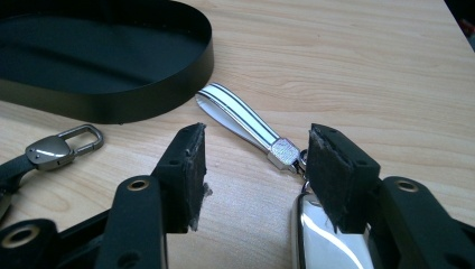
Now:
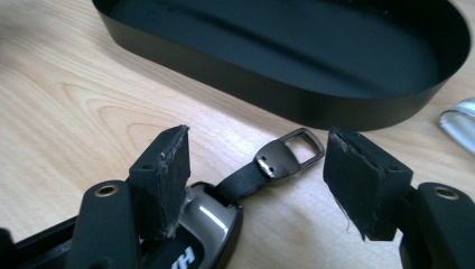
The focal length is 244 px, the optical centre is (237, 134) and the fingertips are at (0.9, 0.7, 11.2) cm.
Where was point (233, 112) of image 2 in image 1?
[38, 123]
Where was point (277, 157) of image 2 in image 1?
[48, 148]
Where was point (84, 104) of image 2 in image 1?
out of view
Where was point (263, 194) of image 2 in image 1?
[40, 179]
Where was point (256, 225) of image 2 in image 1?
[28, 204]
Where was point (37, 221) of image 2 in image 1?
out of view
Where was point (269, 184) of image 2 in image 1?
[43, 170]
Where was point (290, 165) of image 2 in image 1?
[61, 152]
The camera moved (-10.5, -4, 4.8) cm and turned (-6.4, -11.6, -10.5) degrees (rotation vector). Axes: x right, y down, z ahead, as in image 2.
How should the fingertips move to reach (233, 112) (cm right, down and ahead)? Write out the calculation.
In image 1: (38, 123)
Lens distortion: small
Corrected for the turn = (38, 123) rotated by (6.4, 11.6, 10.5) degrees = (113, 70)
Shift in x = 113 - 233 = -120 px
Pixels from centre = 113 - 237 = -124 px
Depth = (focal length · move right - pixels from centre · move ahead) / shift = (244 · (-10.5) - (-124) · 4.8) / (-120) = (-2562 - (-595.2)) / (-120) = -1966.8 / (-120) = 16.4 cm
Right of the camera = (x - centre x) · depth / focal length = (233 - 237) · 16.4 / 244 = -0.3 cm
Down from the camera = (y - centre y) · depth / focal length = (112 - 134) · 16.4 / 244 = -1.5 cm
Offset = (right, down, depth) - fingertips = (-0.3, -1.5, 16.4) - (0.9, 0.7, 11.2) = (-1.2, -2.2, 5.2) cm
Would closing now pinch that exact spot? no
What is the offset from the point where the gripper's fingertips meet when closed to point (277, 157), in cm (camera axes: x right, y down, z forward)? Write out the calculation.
In image 1: (48, 148)
Lens distortion: small
Corrected for the turn = (48, 148) rotated by (6.4, 11.6, 10.5) degrees = (119, 94)
Shift in x = 119 - 277 = -158 px
Pixels from centre = 119 - 237 = -118 px
Depth = (focal length · move right - pixels from centre · move ahead) / shift = (244 · (-10.5) - (-118) · 4.8) / (-158) = (-2562 - (-566.4)) / (-158) = -1995.6 / (-158) = 12.6 cm
Right of the camera = (x - centre x) · depth / focal length = (277 - 237) · 12.6 / 244 = 2.1 cm
Down from the camera = (y - centre y) · depth / focal length = (157 - 134) · 12.6 / 244 = 1.2 cm
Offset = (right, down, depth) - fingertips = (2.1, 1.2, 12.6) - (0.9, 0.7, 11.2) = (1.2, 0.5, 1.4) cm
Would closing now pinch that exact spot? maybe
